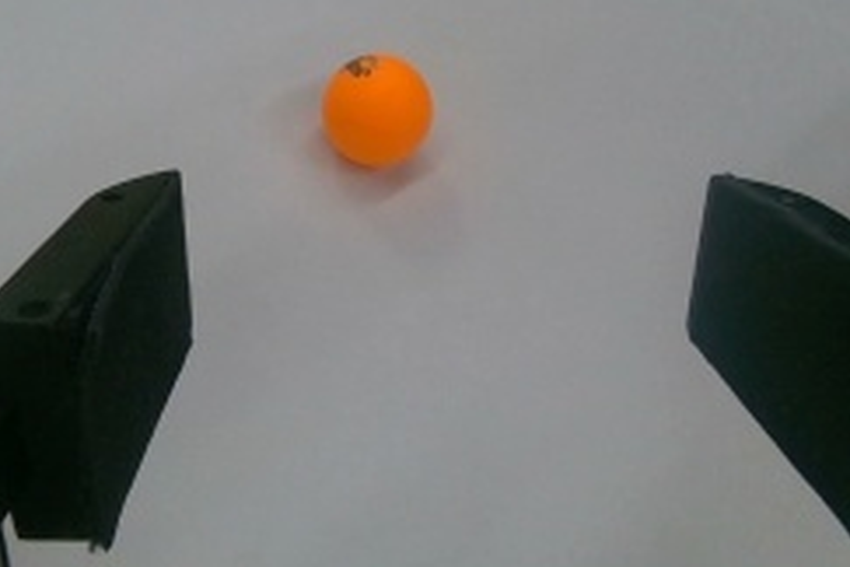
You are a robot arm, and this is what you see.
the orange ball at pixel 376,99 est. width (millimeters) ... 38
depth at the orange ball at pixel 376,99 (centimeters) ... 26
